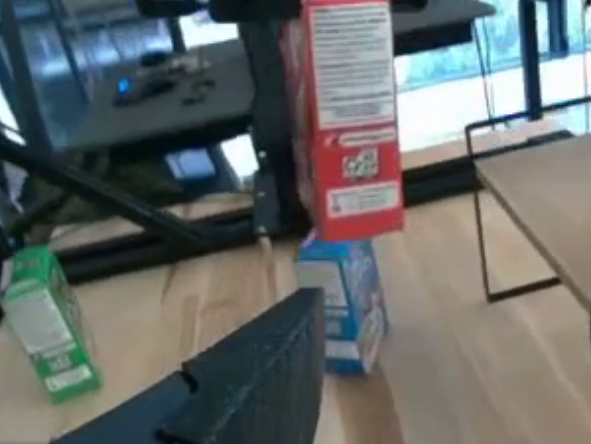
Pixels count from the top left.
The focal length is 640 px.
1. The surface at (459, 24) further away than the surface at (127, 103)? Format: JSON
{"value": false}
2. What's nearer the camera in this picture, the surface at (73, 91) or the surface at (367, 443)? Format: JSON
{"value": "surface at (367, 443)"}
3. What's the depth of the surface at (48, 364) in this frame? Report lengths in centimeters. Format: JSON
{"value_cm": 61.4}
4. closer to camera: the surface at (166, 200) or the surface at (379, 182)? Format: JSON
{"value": "surface at (379, 182)"}
